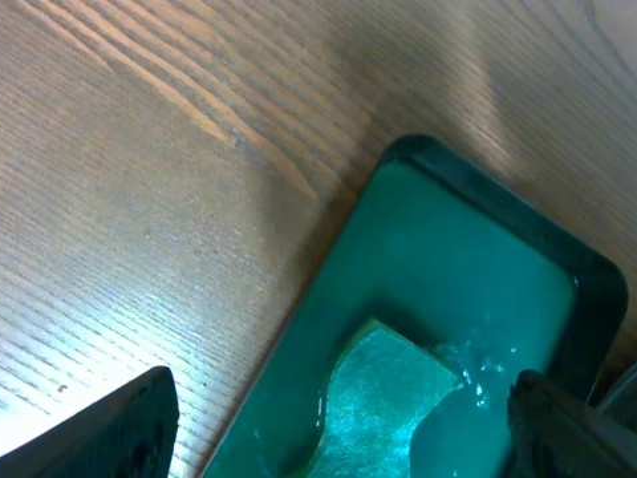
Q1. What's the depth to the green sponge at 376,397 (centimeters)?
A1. 24

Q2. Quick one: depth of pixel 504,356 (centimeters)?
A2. 28

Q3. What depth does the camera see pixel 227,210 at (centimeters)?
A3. 26

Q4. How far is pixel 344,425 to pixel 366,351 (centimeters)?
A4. 4

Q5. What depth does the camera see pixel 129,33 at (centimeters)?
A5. 25

